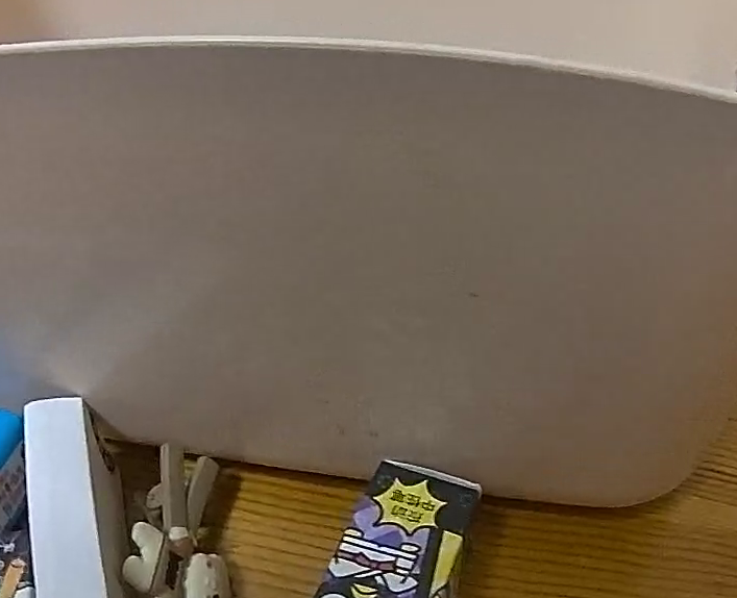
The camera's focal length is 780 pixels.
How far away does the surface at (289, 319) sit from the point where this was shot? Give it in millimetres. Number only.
146
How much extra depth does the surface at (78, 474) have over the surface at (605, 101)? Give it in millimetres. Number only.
54
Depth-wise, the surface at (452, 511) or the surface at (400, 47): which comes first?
surface at (400, 47)
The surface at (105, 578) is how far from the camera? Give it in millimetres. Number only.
140
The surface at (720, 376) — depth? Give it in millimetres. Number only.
144
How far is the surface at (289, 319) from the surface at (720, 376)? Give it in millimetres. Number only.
85
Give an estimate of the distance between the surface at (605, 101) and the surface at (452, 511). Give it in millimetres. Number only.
93
